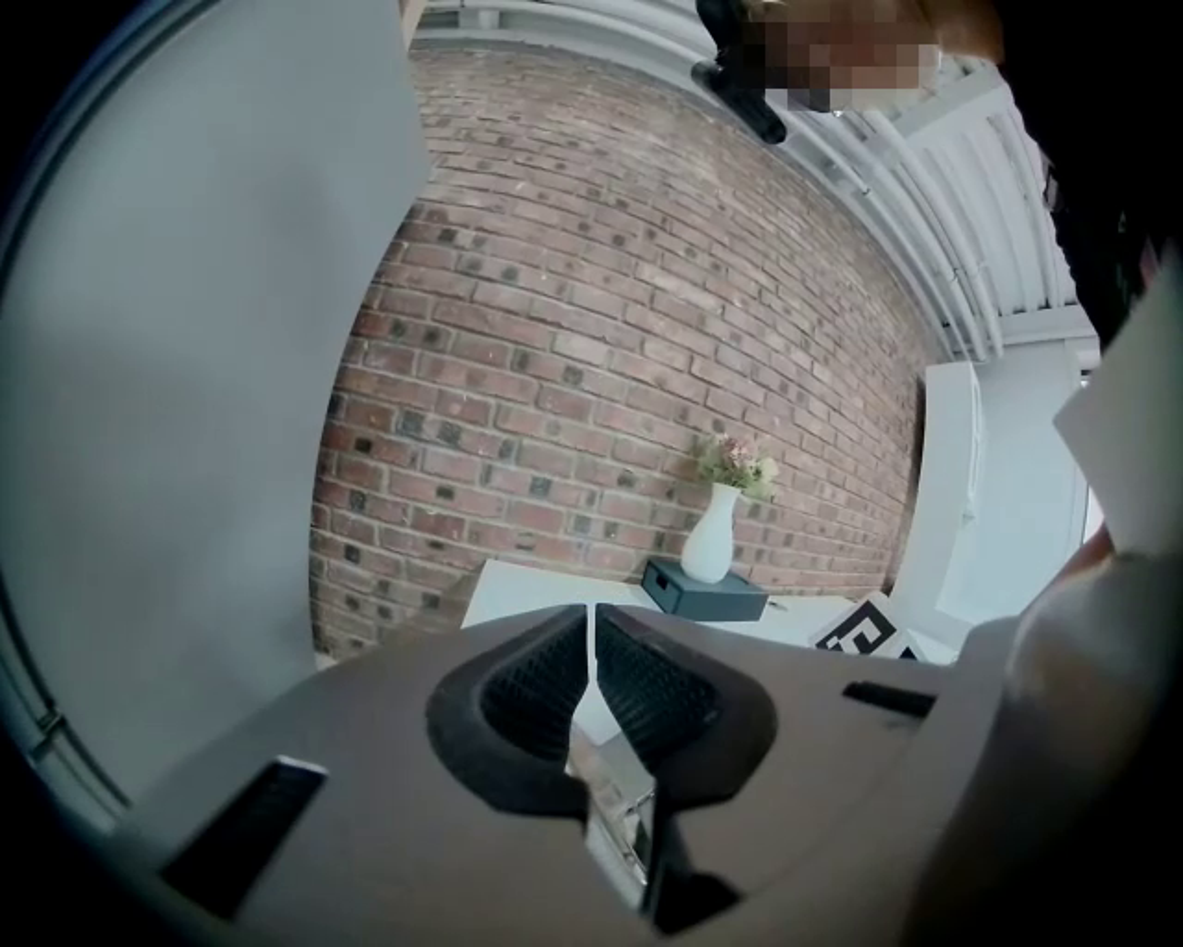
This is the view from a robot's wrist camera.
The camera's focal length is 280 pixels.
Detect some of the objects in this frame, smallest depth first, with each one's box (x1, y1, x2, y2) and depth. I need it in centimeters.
dark gray box: [641, 559, 769, 621], 52.0 cm
flower bouquet: [680, 437, 778, 584], 52.1 cm
white vase: [680, 483, 741, 584], 54.8 cm

